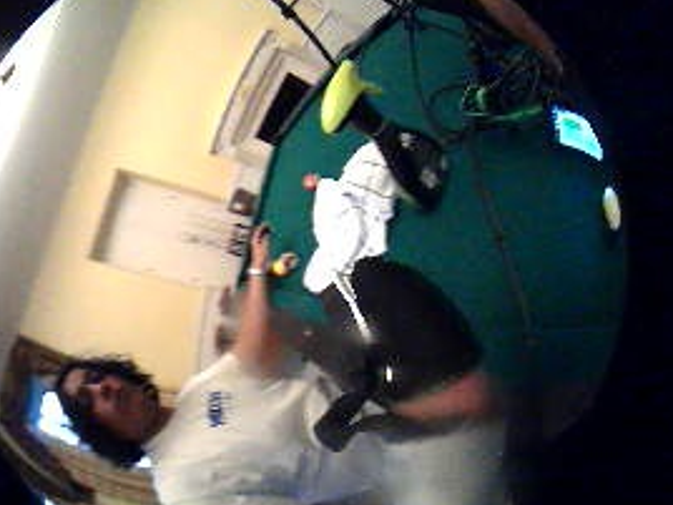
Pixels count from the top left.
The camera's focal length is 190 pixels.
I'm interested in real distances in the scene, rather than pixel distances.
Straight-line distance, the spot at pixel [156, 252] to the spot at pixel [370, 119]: 321 centimetres.
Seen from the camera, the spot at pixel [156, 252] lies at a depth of 206 centimetres.
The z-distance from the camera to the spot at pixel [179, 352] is 178 centimetres.
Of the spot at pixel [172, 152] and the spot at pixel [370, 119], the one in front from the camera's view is the spot at pixel [370, 119].
